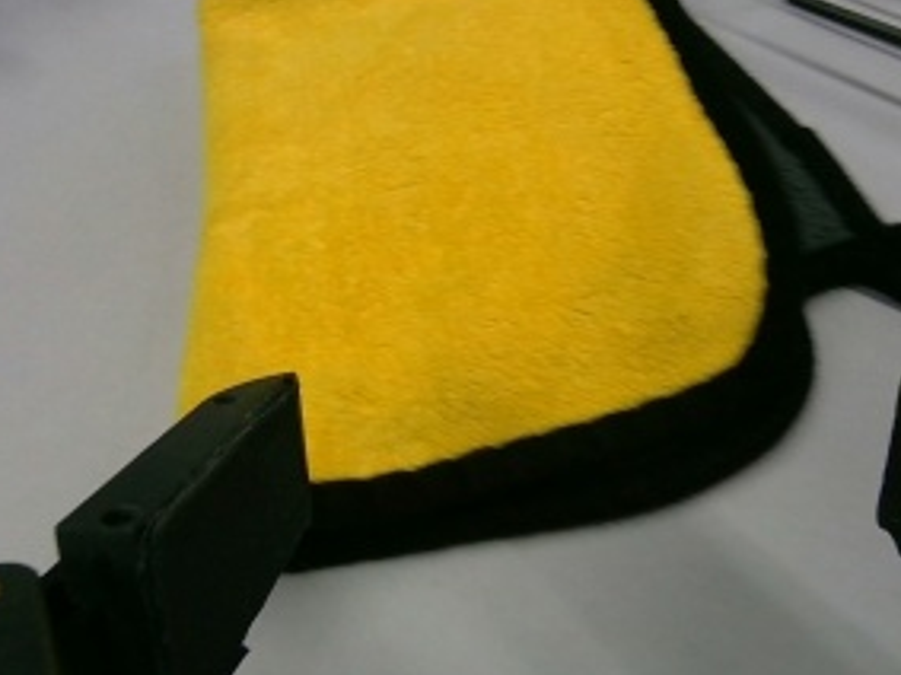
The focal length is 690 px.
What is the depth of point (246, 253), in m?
0.176
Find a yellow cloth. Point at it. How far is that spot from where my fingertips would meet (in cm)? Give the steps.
Where the fingertips would meet: at (585, 399), depth ≈ 11.2 cm
Yellow cloth: at (482, 256), depth ≈ 16.8 cm
Forward = object depth − fingertip depth = 16.8 − 11.2 = 5.6 cm
Right of the fingertips ≈ -2.0 cm
Down from the fingertips ≈ -3.1 cm
Distance = √(forward² + right² + down²) = √(5.6² + (-2.0)² + (-3.1)²) = 6.7 cm
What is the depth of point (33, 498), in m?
0.159
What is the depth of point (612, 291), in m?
0.159
